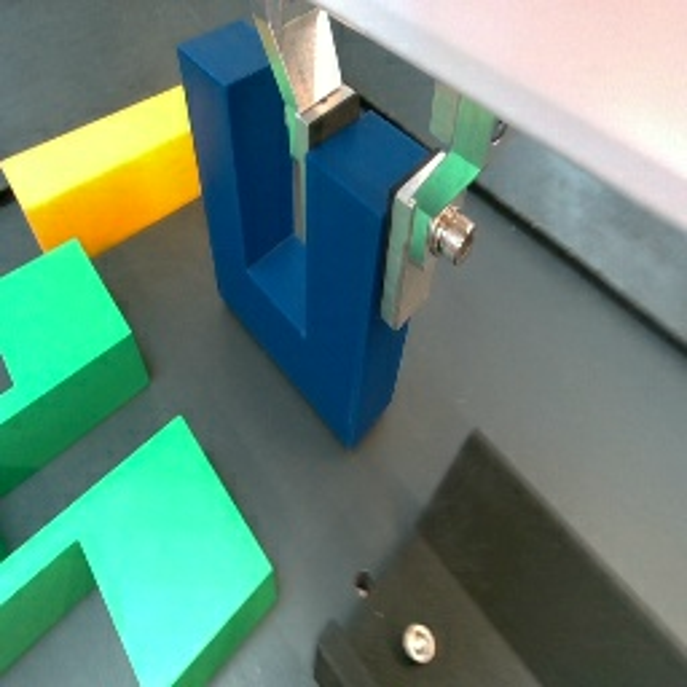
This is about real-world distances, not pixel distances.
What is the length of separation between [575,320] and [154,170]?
256 millimetres

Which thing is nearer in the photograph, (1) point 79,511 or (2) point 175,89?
(1) point 79,511

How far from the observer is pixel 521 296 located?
25.2 centimetres

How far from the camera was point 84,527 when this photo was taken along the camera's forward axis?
0.143 meters

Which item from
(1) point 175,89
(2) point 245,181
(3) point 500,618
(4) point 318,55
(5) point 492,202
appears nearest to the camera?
(4) point 318,55

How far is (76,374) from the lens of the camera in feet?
0.566

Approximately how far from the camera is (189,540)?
14.3cm

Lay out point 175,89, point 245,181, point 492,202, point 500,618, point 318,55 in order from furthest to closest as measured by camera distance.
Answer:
point 492,202 → point 175,89 → point 245,181 → point 500,618 → point 318,55

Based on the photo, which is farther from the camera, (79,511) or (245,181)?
(245,181)

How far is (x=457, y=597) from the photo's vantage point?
163 mm

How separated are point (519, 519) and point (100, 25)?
1.085 ft

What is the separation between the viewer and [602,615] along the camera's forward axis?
14.1 centimetres

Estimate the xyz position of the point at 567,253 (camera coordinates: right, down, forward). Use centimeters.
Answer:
(14.6, -4.4, 26.3)

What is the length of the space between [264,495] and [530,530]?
0.107 m

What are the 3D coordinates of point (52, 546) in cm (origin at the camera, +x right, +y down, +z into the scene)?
(-9.5, 5.0, 13.9)

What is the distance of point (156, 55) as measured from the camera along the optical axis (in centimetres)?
30.0

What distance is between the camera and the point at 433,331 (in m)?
0.234

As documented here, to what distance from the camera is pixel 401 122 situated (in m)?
0.319

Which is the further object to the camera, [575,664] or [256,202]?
[256,202]

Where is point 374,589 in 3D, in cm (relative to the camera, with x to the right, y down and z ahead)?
(1.5, 7.0, 16.2)

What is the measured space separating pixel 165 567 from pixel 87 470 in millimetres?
70

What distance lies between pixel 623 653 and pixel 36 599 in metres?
0.197

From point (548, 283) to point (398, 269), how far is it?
0.169 meters
